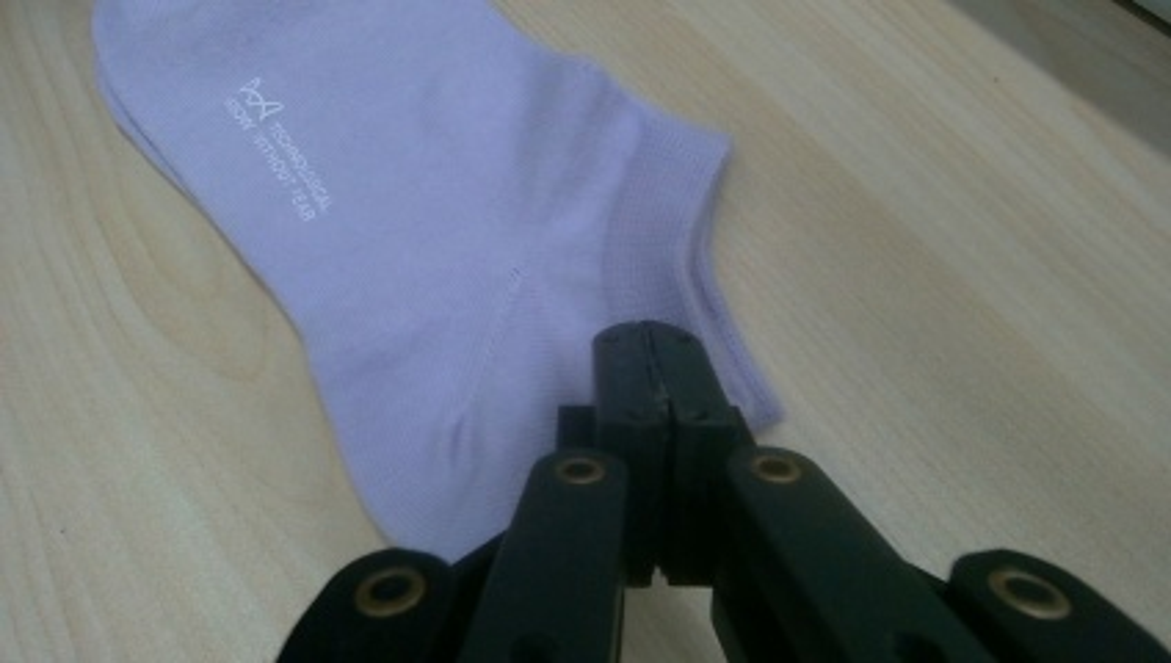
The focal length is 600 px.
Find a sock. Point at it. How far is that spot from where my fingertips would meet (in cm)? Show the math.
Where the fingertips would meet: pixel (632, 366), depth ≈ 11.2 cm
Sock: pixel (457, 200), depth ≈ 13.1 cm
Ahead = object depth - fingertip depth = 13.1 - 11.2 = 1.9 cm
Right of the fingertips ≈ -3.7 cm
Down from the fingertips ≈ -3.5 cm
Straight-line distance = √(ahead² + right² + down²) = √(1.9² + (-3.7)² + (-3.5)²) = 5.4 cm
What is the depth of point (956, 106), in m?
0.14
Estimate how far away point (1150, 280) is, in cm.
12.3
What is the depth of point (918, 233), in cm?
12.8
